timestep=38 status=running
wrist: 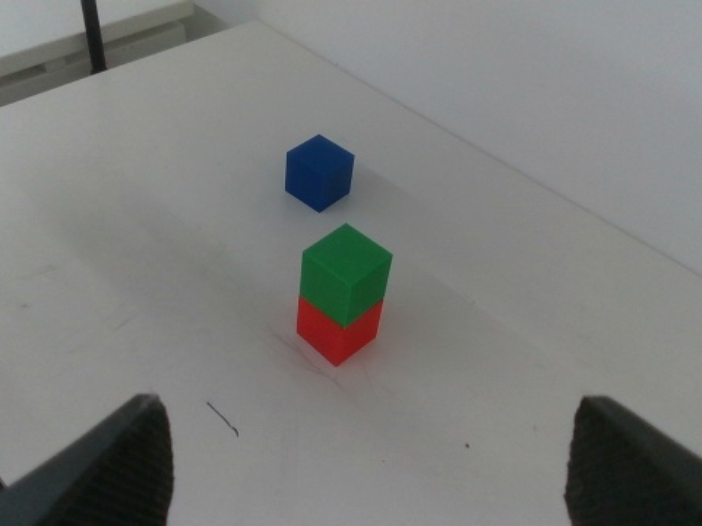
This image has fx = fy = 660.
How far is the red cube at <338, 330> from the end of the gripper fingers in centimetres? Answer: Approx. 41.5 centimetres
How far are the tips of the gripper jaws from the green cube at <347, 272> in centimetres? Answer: Approx. 37.9 centimetres
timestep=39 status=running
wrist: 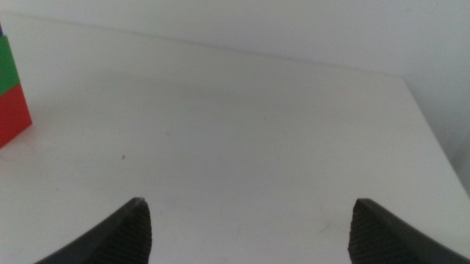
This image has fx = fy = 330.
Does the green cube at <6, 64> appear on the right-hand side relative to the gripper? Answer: Nope
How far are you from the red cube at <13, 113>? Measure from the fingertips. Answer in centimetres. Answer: Approx. 34.1 centimetres
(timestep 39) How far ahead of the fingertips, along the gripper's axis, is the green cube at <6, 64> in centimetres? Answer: Approx. 22.9 centimetres
